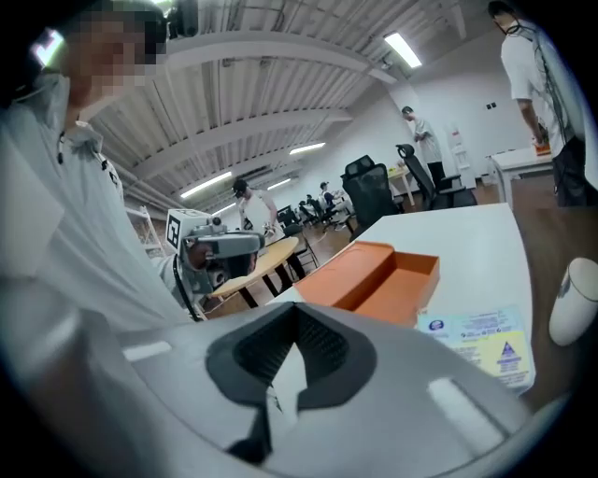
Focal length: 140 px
The real-world distance between pixel (397,337) and pixel (313,360) is approximately six centimetres.
For pixel (300,344) versus pixel (183,245), closer to the camera is pixel (300,344).
Measured point to point, pixel (300,344) and pixel (324,357) are three centimetres apart.
Of pixel (313,360) and pixel (397,337), the more remote from the camera is pixel (313,360).
